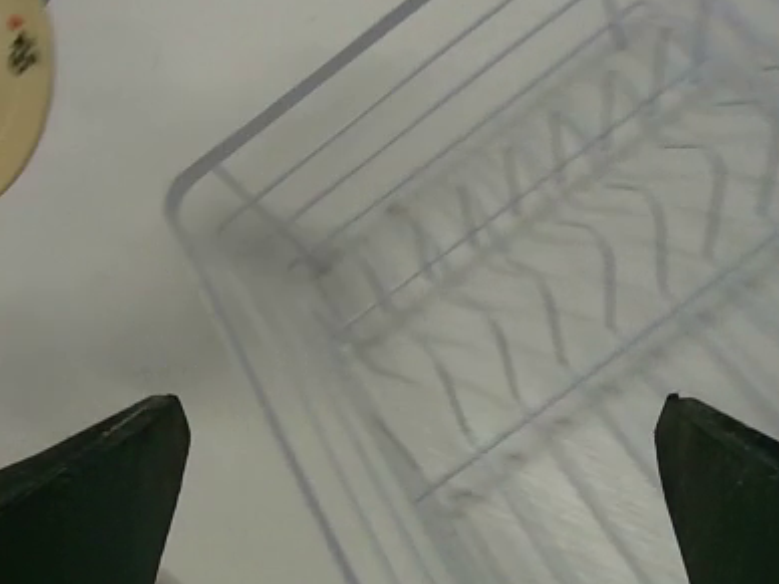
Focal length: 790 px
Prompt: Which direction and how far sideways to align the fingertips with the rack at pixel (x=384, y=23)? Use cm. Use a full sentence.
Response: The off-center distance of the rack at pixel (x=384, y=23) from the gripper centerline is 2.4cm left.

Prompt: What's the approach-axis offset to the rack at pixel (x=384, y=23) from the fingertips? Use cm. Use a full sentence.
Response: The forward offset of the rack at pixel (x=384, y=23) from the gripper's fingertips along the approach axis is 40.4cm.

